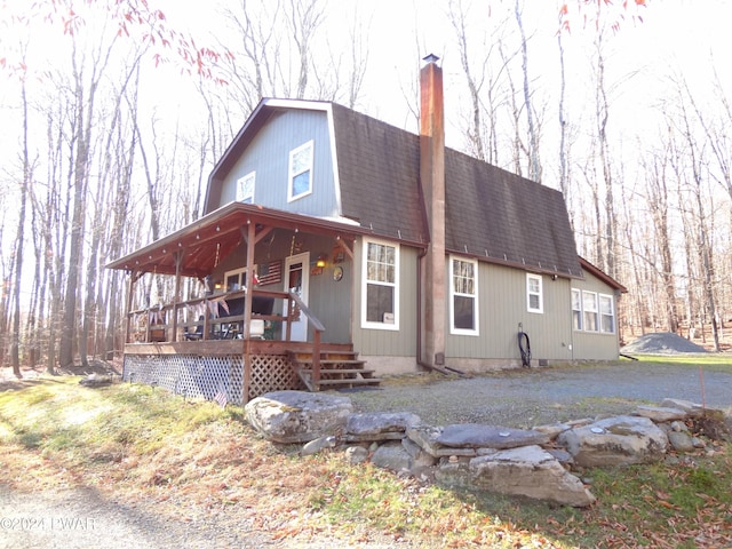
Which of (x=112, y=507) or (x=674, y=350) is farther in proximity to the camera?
(x=674, y=350)

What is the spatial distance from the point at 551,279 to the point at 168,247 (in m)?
9.02

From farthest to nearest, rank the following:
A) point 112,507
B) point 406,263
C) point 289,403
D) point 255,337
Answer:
point 406,263 → point 255,337 → point 289,403 → point 112,507

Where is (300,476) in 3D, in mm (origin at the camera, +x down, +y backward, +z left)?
(1862, -4812, 607)

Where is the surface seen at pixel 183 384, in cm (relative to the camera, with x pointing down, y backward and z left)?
(187, -886, 310)

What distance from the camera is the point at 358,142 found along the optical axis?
10055 mm

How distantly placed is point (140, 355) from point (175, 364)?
211 centimetres

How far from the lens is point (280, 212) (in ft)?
25.0

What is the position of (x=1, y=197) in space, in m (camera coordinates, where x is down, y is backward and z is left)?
(-3.01, -20.31, 14.18)

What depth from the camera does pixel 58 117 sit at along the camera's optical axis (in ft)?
67.1

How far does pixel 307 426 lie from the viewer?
18.5 ft

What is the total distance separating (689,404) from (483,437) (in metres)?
2.46

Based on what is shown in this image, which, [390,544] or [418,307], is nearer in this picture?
[390,544]

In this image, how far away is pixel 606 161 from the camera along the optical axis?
24.0 metres

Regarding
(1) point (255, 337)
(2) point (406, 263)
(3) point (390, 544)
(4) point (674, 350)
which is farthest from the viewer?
(4) point (674, 350)

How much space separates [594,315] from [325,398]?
35.7 feet

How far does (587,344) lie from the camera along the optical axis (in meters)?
14.0

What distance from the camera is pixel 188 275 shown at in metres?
13.4

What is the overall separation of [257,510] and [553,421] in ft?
9.50

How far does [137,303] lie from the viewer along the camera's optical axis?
80.6 feet

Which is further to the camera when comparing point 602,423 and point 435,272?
point 435,272

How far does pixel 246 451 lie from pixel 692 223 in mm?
24787

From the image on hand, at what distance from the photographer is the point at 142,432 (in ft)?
22.4
